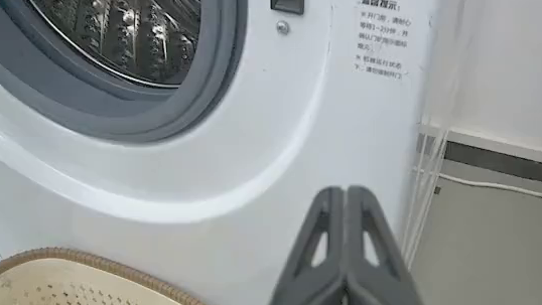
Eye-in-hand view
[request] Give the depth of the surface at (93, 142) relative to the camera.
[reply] 527 mm.
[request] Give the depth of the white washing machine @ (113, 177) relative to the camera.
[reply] 537 mm.
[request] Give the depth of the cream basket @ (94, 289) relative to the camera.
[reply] 615 mm.
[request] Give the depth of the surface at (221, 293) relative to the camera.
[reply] 531 mm.
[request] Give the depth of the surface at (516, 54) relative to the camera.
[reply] 778 mm.
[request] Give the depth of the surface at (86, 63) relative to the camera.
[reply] 598 mm.
